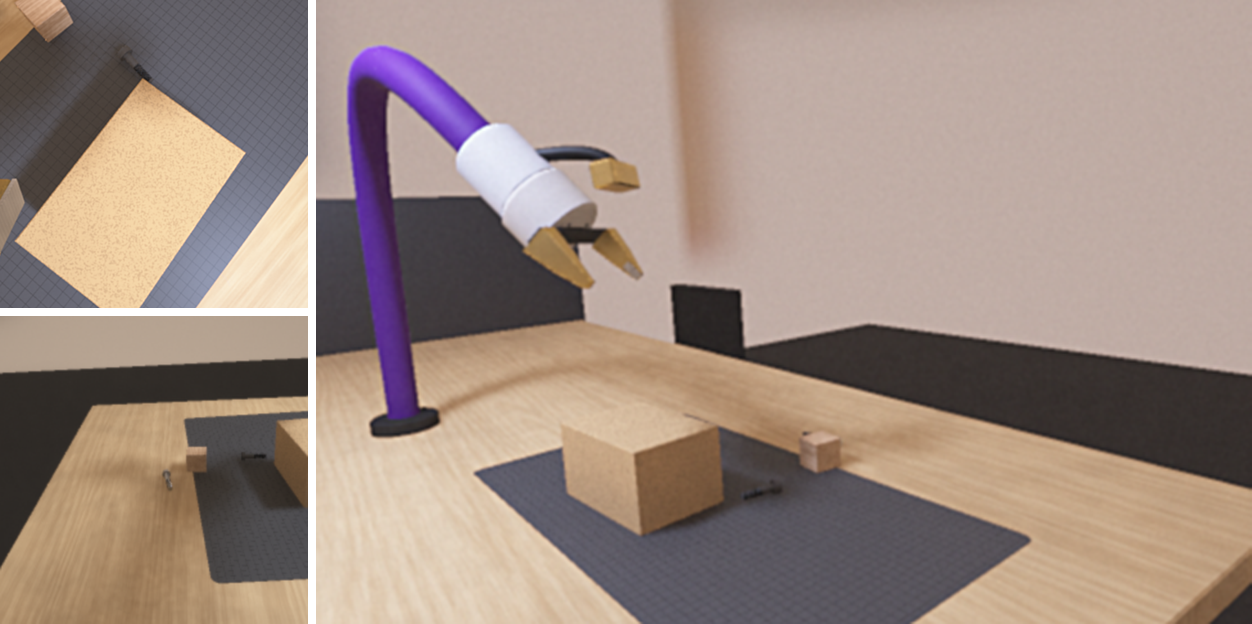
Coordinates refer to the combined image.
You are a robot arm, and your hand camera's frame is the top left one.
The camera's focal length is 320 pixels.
Q1. Sighting down the gripper, is the bolt at (133, 63) within 3.1 cm of that line? Answer yes or no.
A1. No.

Q2. Is the fingertip distance to the cube at (44, 12) shorter than 43 cm? Answer yes or no.
A2. Yes.

Q3. how far forward along the tool axis is the bolt at (133, 63) relative to the finger tips
A3. 23.5 cm.

